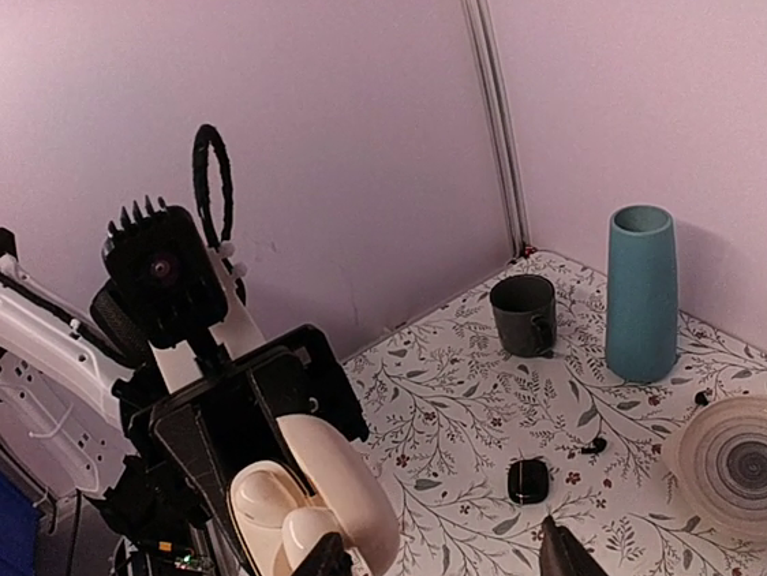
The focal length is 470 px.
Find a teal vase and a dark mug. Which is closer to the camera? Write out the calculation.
Teal vase: at (642, 275), depth: about 47.0 cm
Dark mug: at (528, 332), depth: about 61.6 cm
Comparison: 47.0 < 61.6
Answer: teal vase
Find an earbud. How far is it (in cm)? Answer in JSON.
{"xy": [307, 523], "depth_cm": 9.5}
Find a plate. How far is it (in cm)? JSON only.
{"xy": [756, 471], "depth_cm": 40.1}
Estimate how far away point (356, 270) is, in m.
0.763
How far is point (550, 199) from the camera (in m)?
0.798
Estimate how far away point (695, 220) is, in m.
0.552
